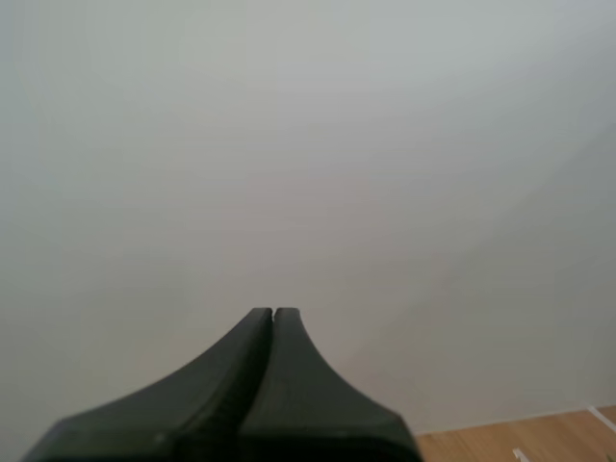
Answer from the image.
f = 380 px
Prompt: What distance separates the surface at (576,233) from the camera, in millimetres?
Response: approx. 541 mm

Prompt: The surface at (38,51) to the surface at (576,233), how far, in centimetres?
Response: approx. 72 cm

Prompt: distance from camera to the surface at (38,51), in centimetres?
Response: approx. 39 cm

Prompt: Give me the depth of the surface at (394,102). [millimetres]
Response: approx. 454 mm

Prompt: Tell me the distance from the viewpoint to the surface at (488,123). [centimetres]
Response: approx. 48 cm

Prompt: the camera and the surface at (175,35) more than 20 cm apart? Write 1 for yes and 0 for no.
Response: 1

